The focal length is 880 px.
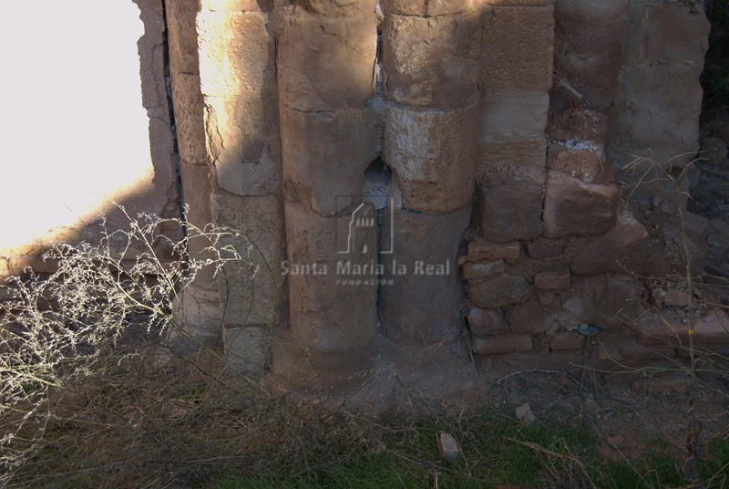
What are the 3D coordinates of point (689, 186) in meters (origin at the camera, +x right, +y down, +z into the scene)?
(1.63, -0.29, 4.39)

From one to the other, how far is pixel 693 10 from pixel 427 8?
1.38 metres

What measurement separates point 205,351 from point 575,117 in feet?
6.24

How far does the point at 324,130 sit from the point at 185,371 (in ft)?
4.18

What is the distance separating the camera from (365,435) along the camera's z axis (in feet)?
11.5

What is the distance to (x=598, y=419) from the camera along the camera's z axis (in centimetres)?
370

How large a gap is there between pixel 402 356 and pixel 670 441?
3.81 ft

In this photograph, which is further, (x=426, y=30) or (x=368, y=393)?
(x=368, y=393)

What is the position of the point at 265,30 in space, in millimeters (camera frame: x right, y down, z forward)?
(-385, -833, 3414)

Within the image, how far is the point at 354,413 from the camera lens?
3.68 m

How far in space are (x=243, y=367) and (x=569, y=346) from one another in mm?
1459

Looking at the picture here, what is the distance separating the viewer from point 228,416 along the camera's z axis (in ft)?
11.9

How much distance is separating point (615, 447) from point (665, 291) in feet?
2.40

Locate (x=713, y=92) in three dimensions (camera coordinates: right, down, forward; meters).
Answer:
(2.15, -0.93, 5.39)

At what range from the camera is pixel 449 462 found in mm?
3480

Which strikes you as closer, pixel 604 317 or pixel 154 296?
pixel 604 317

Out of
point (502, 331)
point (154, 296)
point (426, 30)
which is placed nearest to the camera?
point (426, 30)

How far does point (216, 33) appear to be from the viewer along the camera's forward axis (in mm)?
3406

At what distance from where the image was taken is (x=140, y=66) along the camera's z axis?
13.9 ft

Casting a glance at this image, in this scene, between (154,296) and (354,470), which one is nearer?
(354,470)

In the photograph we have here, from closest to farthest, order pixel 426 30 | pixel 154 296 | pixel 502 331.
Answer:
pixel 426 30
pixel 502 331
pixel 154 296

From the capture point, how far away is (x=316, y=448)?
136 inches

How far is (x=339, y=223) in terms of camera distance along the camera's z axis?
3543mm
